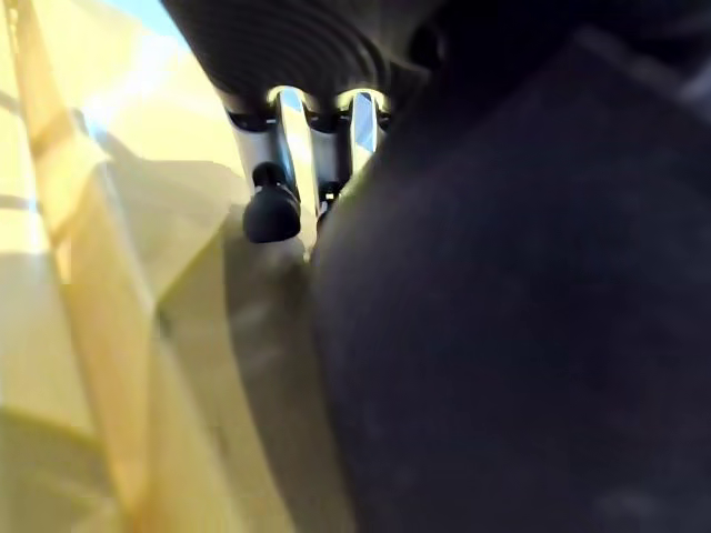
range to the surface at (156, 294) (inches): 4
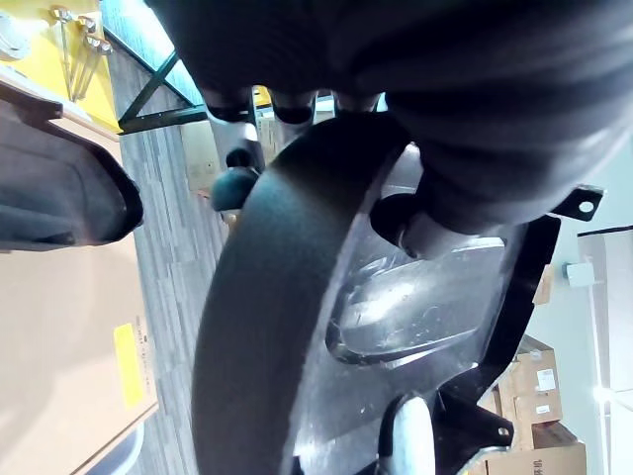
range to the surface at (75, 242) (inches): 12
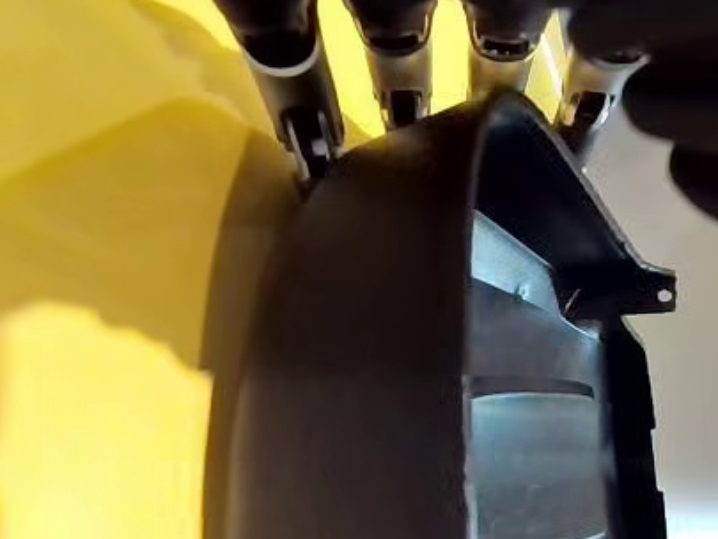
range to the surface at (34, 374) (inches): 4
